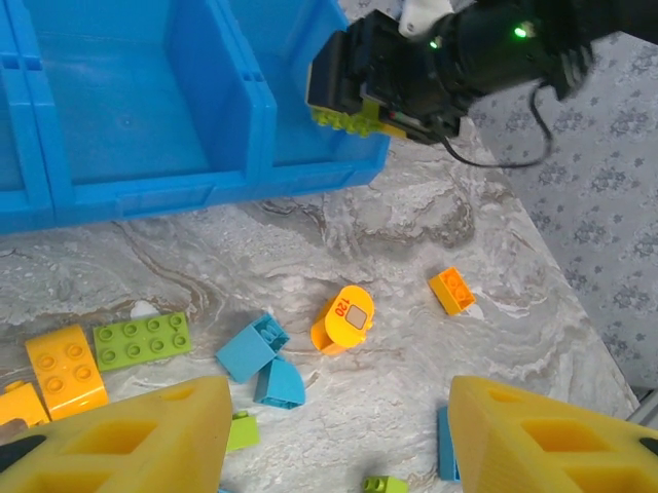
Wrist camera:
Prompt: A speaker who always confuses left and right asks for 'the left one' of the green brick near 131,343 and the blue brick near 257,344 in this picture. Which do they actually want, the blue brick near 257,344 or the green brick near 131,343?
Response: the blue brick

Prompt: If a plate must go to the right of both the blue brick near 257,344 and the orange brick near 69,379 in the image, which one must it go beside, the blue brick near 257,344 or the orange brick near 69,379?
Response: the blue brick

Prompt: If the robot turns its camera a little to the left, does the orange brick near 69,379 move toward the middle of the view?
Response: yes

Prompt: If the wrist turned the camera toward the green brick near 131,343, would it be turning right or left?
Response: left

